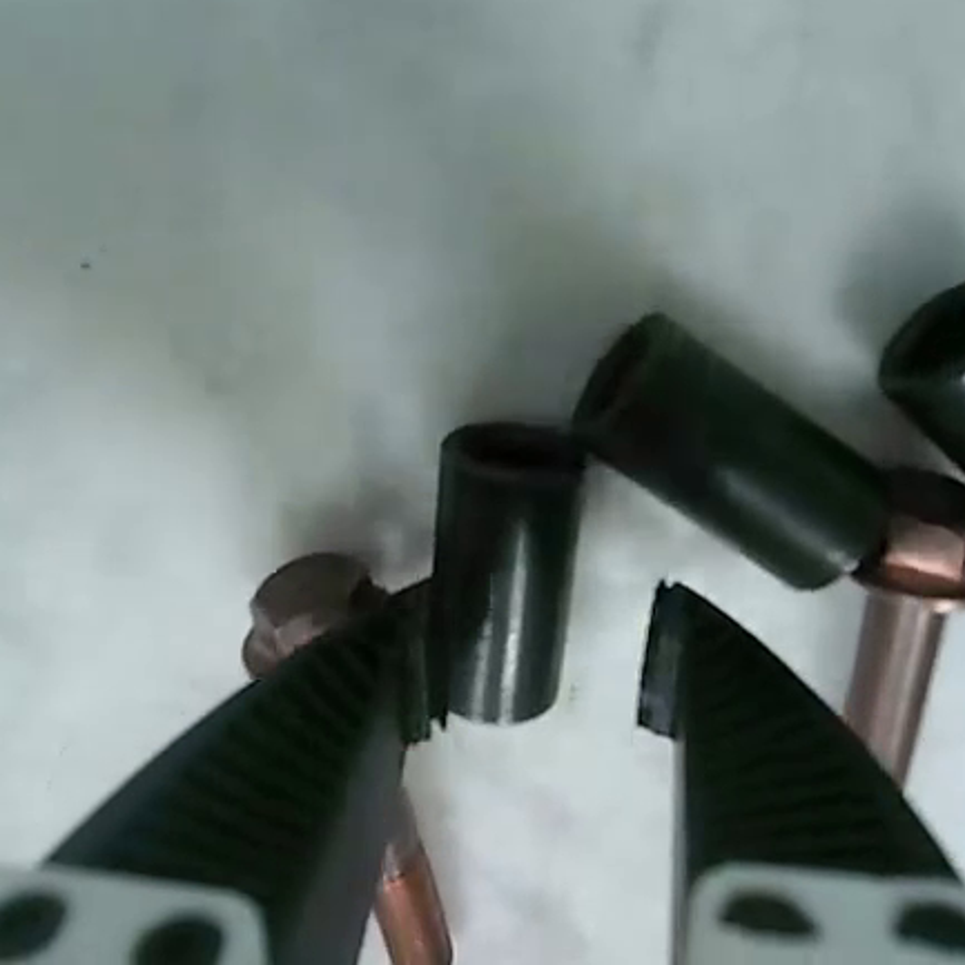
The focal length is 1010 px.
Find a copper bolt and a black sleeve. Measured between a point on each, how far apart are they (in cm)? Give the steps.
Copper bolt: at (910, 622), depth ≈ 13.9 cm
Black sleeve: at (511, 596), depth ≈ 13.1 cm
Offset in the image plane ≈ 5.5 cm
Depth offset = 13.9 - 13.1 = 0.8 cm
Total distance = sqrt(offset in the image plane^2 + depth offset^2) = sqrt(5.5^2 + 0.8^2) = 5.6 cm
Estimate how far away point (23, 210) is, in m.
0.121
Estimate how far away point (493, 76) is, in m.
0.118
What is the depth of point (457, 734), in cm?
15.7
